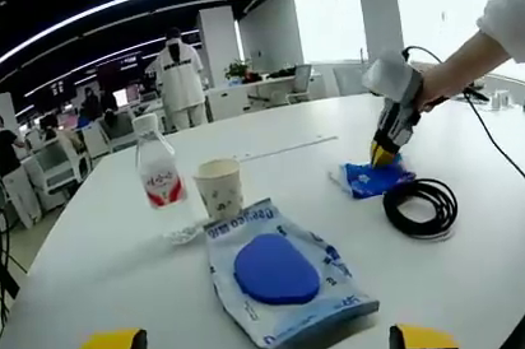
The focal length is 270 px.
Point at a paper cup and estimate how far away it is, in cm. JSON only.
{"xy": [210, 177], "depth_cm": 32.5}
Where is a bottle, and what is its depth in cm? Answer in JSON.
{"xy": [162, 182], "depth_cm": 30.3}
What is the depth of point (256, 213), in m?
0.350
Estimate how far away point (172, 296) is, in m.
0.271
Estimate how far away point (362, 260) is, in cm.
27.4
